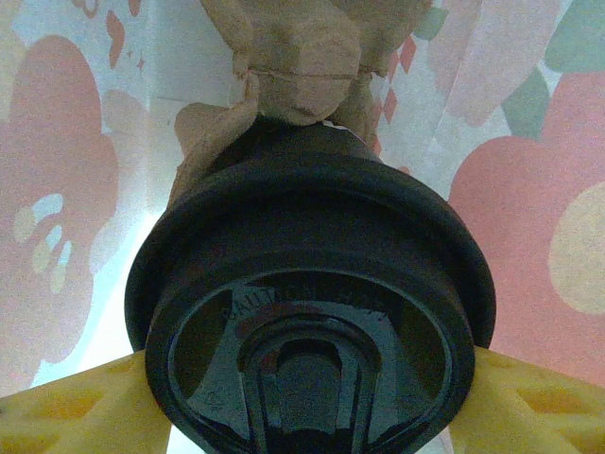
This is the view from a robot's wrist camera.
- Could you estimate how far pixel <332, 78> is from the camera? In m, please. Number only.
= 0.121
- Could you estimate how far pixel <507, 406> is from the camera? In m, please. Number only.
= 0.064
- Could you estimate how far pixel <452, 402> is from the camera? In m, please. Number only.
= 0.080
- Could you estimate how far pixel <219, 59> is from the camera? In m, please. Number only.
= 0.165
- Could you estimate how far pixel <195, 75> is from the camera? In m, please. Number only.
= 0.168
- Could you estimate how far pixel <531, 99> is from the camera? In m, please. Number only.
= 0.189
